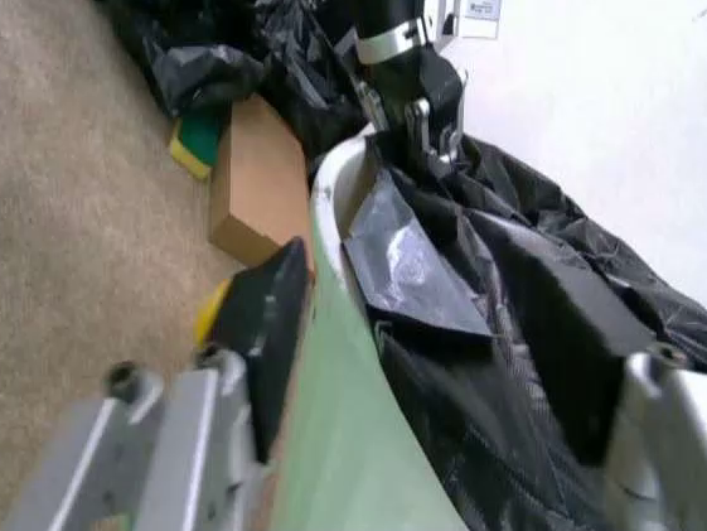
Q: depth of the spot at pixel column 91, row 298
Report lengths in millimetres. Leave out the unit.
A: 460
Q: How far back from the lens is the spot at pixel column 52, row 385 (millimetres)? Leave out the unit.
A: 396
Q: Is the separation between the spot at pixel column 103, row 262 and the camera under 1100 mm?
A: Yes.
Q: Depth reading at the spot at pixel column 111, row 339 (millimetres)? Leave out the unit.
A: 461
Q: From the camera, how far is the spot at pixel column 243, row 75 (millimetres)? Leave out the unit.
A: 674
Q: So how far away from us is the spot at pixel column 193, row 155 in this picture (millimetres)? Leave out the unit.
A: 646
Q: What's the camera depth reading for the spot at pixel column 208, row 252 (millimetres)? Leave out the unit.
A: 631
